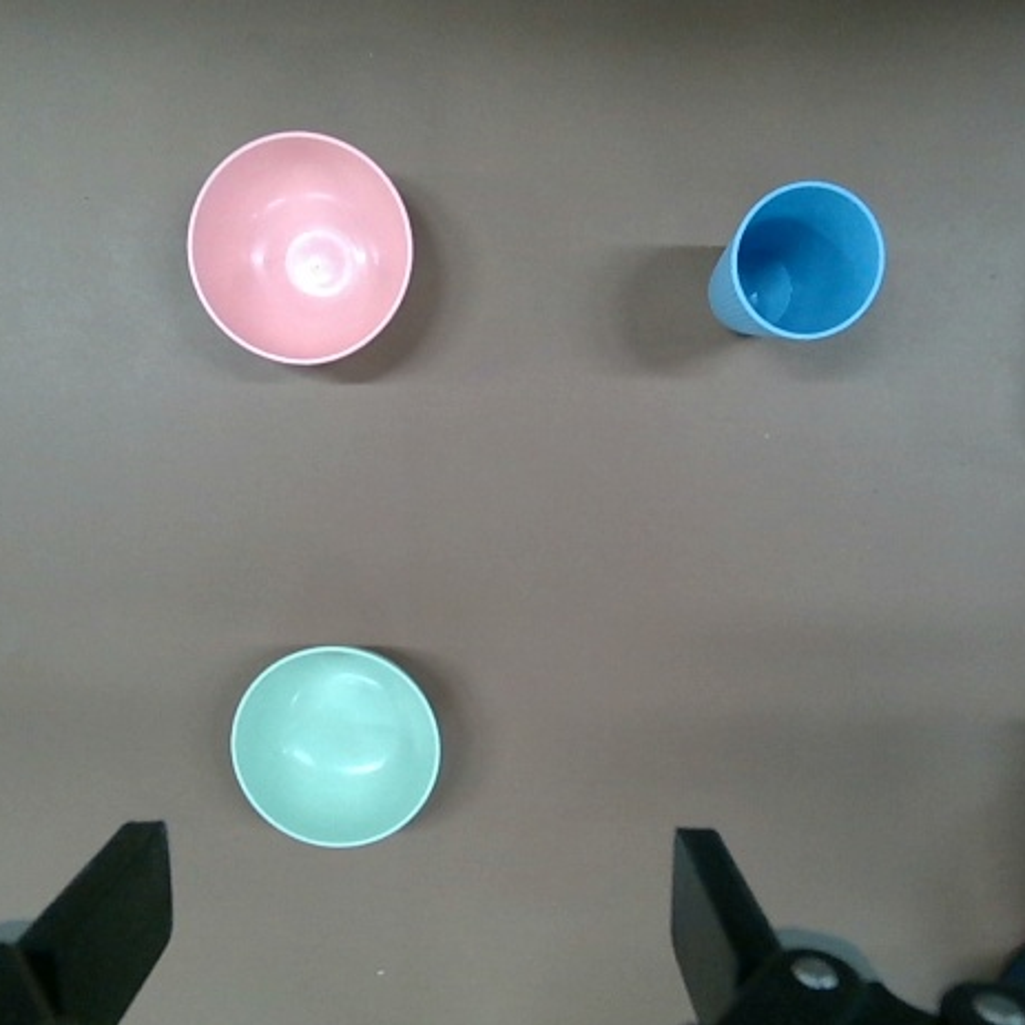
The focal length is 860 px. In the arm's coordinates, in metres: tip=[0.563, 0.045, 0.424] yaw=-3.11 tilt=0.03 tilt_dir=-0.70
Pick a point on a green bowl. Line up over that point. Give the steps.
Green bowl: at (335, 740)
Going straight down, the gripper lands at: (476, 560)
Gap right in the picture ≈ -0.099 m
Gap up in the picture ≈ -0.124 m
Picture right, in the arm's axes = (cos(yaw), sin(yaw)) = (cos(-3.11), sin(-3.11)) = (-1.000, -0.032)
Picture up, in the arm's axes = (-sin(yaw), cos(yaw)) = (0.032, -1.000)
Move = gap right * picture right + gap up * picture up = -0.099 * (-1.000, -0.032) + (-0.124) * (0.032, -1.000) = (0.095, 0.127) m
New position = tip + move = (0.563, 0.045) + (0.095, 0.127) = (0.658, 0.172) m
Length of the move = sqrt(0.095^2 + 0.127^2) = 0.159 m
Lined up already (within 0.02 m)? 0.159 >= 0.02, so no
